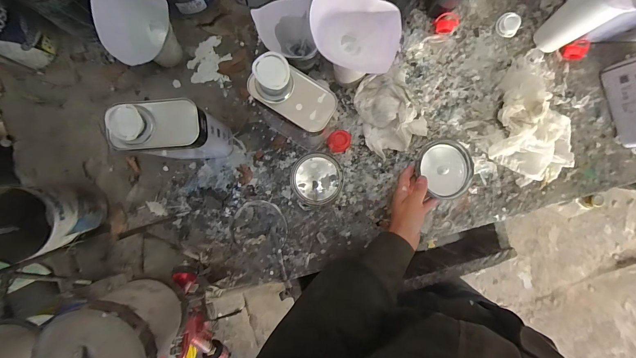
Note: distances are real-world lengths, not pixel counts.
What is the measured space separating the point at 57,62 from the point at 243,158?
1.252 ft

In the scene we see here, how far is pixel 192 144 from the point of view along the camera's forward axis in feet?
1.268

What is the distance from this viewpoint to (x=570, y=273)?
57.52 inches

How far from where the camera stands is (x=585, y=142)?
598mm

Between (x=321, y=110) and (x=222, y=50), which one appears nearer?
(x=321, y=110)

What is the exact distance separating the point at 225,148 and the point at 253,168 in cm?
6.3

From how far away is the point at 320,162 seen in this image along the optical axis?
558 mm

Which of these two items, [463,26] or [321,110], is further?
[463,26]

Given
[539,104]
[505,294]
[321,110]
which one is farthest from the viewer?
[505,294]

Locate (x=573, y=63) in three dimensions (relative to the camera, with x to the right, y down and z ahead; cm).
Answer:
(51.4, -23.2, 60.0)

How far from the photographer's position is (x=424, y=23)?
1.907 ft

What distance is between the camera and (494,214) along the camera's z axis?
0.589 metres

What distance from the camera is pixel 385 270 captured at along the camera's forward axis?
0.438 metres

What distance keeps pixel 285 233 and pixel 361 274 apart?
177 mm

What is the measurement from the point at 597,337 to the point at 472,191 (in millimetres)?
1601

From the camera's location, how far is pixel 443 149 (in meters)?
0.536

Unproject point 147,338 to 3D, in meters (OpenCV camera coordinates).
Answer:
(-0.156, 0.146, 0.273)

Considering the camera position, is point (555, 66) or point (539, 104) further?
point (555, 66)

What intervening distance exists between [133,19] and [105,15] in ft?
0.118

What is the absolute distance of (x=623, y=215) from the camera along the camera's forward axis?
1.464m

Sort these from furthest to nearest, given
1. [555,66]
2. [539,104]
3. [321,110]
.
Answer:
[555,66] > [539,104] > [321,110]

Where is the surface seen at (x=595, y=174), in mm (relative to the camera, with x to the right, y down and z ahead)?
(558, -9, 600)

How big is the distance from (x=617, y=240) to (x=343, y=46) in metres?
1.833
